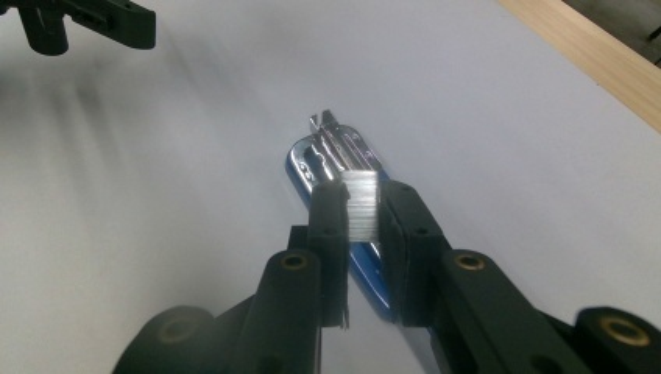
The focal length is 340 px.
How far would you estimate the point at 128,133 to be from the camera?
0.860 ft

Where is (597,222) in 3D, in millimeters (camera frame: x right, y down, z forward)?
(180, 24, 226)

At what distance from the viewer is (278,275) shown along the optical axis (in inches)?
2.63

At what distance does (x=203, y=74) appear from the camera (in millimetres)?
296

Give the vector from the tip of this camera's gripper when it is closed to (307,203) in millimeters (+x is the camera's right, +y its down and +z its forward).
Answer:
(-24, 5, 114)

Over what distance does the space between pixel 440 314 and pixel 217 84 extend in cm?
27.3

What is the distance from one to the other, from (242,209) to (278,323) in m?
0.182

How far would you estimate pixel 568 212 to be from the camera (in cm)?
22.9

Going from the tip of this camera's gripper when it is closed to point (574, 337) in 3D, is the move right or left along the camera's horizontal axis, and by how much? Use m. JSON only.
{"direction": "right", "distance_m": 0.034}

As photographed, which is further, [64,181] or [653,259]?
[64,181]

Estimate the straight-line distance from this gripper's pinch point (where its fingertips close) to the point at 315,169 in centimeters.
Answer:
11.4

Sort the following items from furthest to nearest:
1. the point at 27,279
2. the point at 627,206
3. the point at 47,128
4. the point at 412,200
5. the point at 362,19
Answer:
1. the point at 362,19
2. the point at 47,128
3. the point at 627,206
4. the point at 27,279
5. the point at 412,200

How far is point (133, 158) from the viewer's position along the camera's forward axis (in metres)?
0.250

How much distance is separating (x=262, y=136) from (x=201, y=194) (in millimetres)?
63

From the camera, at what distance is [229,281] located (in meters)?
0.205

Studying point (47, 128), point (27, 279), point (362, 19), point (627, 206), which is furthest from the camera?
point (362, 19)

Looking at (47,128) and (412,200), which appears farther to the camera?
(47,128)

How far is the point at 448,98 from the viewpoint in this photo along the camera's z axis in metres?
0.282

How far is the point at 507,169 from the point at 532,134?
0.042 m

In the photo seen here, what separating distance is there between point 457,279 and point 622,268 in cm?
21.9

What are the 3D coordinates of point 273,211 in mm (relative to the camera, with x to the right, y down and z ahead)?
(-38, 17, 229)

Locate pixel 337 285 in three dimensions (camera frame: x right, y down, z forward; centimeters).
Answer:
(0.2, 2.3, 7.7)

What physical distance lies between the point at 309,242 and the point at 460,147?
21.5 cm

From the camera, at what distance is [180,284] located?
0.204m

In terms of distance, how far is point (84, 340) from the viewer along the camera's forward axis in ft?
0.614

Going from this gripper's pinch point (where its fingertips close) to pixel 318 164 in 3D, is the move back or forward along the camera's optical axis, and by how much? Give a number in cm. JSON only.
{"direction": "forward", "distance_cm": 11.1}

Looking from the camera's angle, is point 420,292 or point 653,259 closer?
point 420,292
